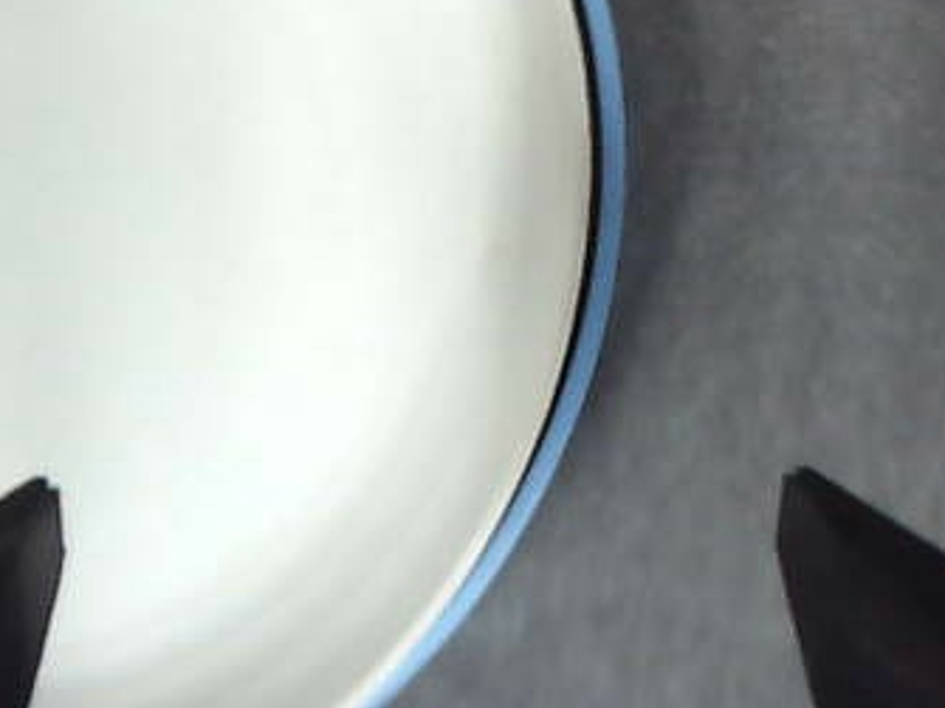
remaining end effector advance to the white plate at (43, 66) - 5 inches.
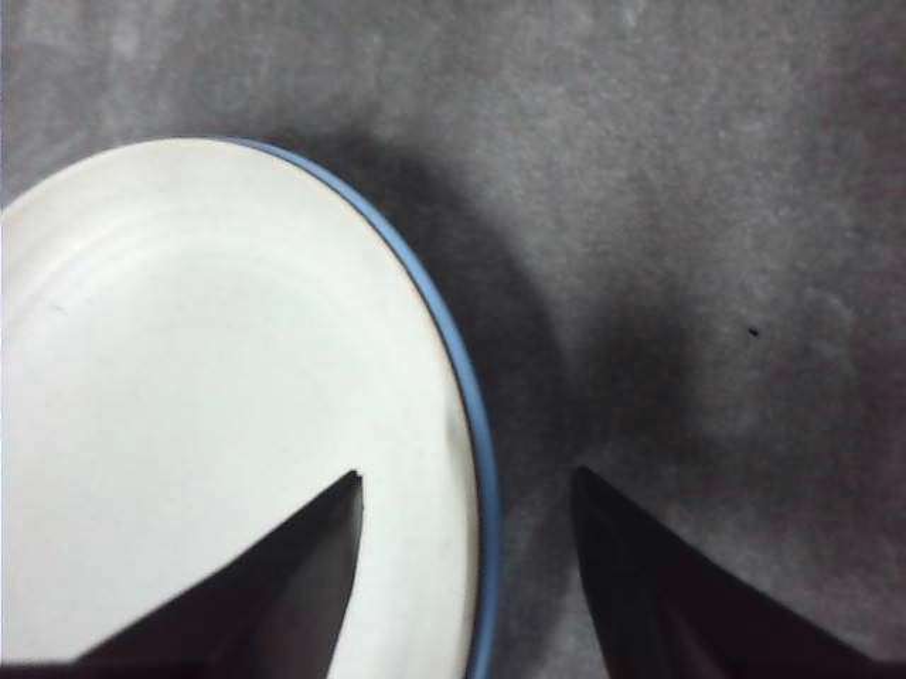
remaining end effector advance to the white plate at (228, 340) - 3 inches.
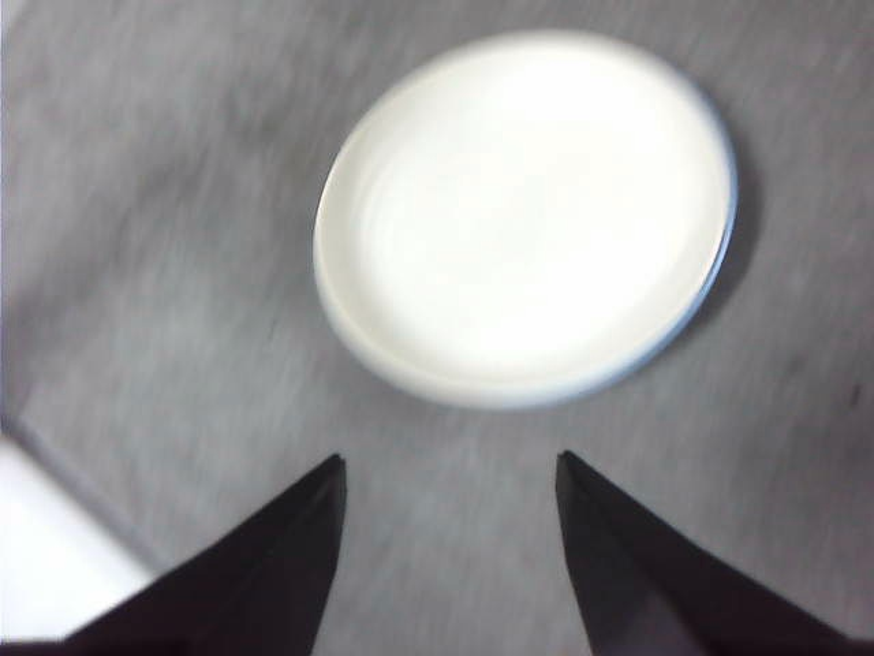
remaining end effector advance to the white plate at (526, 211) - 9 inches.
